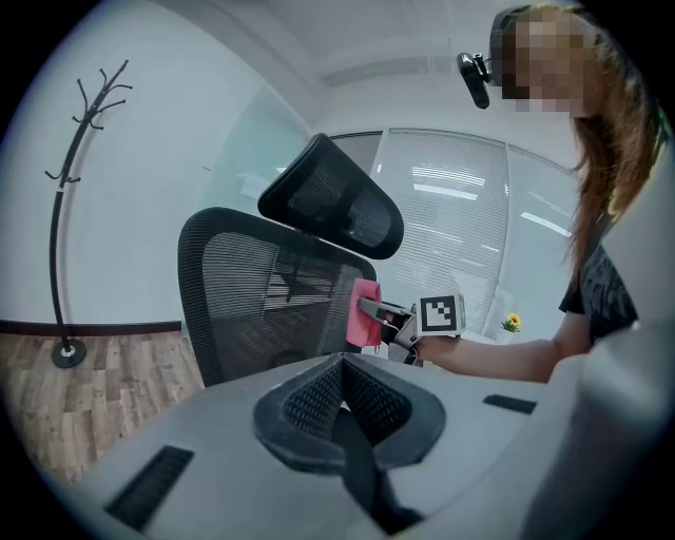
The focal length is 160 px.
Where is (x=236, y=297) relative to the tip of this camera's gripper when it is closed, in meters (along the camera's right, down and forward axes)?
(-0.181, -0.009, 0.129)

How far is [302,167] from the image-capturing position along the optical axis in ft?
0.59

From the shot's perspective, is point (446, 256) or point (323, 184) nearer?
point (323, 184)

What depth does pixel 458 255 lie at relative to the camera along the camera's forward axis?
3.111 ft

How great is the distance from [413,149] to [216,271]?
1623 mm

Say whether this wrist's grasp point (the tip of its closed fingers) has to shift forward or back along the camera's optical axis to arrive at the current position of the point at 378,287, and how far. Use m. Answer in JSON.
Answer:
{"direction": "forward", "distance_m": 0.205}

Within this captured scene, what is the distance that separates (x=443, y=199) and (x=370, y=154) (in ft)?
2.68

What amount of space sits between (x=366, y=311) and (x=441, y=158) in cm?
144.8

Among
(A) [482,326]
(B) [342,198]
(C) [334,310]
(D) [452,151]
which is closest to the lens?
(B) [342,198]

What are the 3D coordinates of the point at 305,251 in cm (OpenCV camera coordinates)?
(-7.7, -4.5, 35.0)

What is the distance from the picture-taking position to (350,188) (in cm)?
30.1

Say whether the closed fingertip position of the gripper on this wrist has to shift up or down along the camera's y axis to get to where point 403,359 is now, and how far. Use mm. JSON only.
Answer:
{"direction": "down", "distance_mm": 104}

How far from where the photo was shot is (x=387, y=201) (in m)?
0.37

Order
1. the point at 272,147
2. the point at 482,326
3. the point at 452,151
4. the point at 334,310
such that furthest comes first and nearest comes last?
the point at 272,147
the point at 452,151
the point at 482,326
the point at 334,310

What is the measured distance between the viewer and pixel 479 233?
885 mm

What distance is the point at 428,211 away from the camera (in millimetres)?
1050

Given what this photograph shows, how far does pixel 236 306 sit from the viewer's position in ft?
0.78

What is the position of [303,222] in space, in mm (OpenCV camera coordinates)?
(-64, -88, 270)

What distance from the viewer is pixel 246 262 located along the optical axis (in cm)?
25.1

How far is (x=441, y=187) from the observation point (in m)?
1.01

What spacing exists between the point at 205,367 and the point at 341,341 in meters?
0.36

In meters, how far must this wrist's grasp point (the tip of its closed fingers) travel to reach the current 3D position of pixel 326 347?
0.35

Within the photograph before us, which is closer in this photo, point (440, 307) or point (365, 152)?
point (440, 307)

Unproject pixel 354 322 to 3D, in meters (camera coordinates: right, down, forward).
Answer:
(0.033, 0.110, 0.334)

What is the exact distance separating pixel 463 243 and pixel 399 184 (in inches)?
26.57

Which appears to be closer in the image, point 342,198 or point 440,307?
point 440,307

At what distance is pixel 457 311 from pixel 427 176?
1293 millimetres
